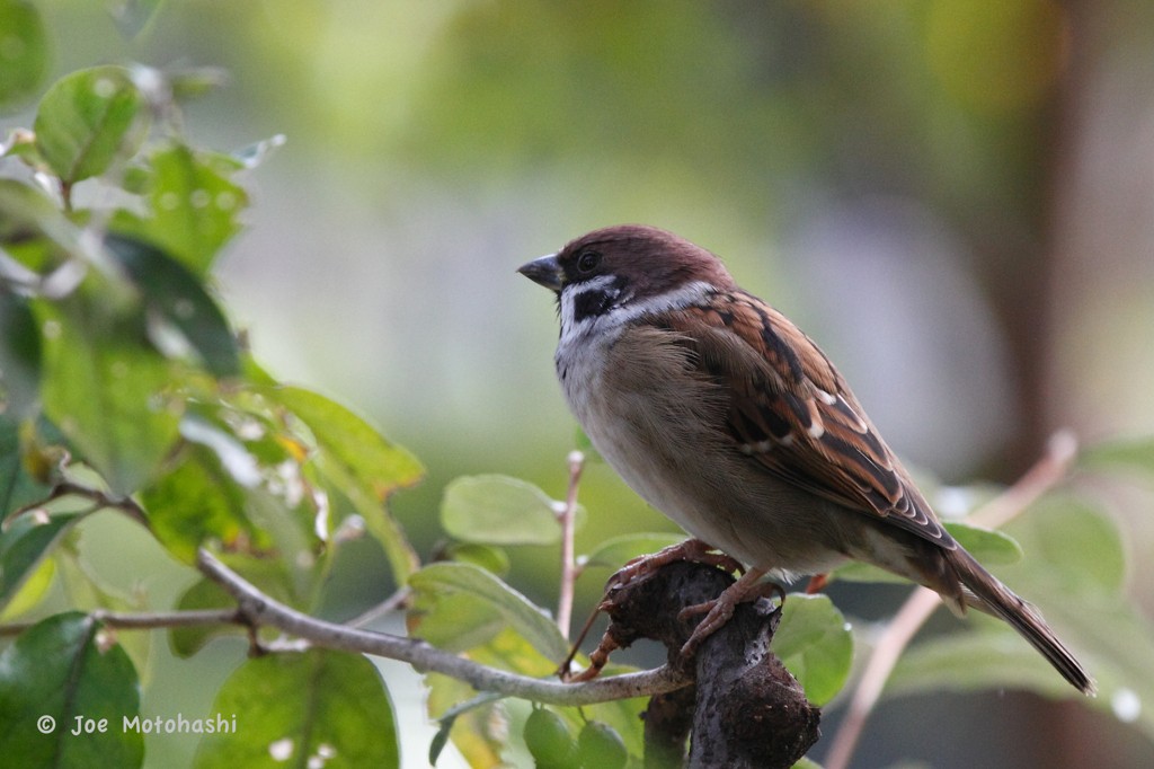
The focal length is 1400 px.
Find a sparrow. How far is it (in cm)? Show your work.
Position in the image: (744, 429)
Endpoints: (541, 257), (1091, 691)
Apparent span = sqrt((1091 - 541)^2 + (691 - 257)^2) = 701 px
Physical span: about 14.1 cm
Distance from the camera = focal length * physical span / apparent span = 1400 * 14.1 / 701 = 28.2 cm
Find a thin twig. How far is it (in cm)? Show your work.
Position in the image: (429, 653)
Endpoints: (201, 569), (685, 683)
Apparent span = sqrt((685 - 201)^2 + (683 - 569)^2) = 497 px
Physical span: about 7.9 cm
Distance from the camera = focal length * physical span / apparent span = 1400 * 7.9 / 497 = 22.3 cm
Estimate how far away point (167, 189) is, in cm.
21.4
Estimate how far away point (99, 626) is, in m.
0.221
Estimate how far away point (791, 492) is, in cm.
27.9
